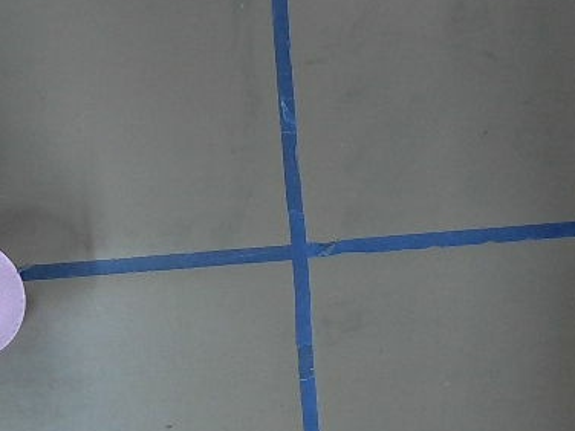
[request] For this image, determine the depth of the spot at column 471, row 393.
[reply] 47.8 cm.
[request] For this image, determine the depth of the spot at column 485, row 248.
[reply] 47.3 cm.
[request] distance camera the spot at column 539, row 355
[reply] 48.0 cm.
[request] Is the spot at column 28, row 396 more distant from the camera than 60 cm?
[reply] Nope.
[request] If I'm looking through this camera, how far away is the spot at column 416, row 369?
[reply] 47.4 cm.
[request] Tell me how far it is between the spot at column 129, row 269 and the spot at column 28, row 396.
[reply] 10.9 cm.
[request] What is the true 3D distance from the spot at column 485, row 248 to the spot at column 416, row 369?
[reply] 9.0 cm.
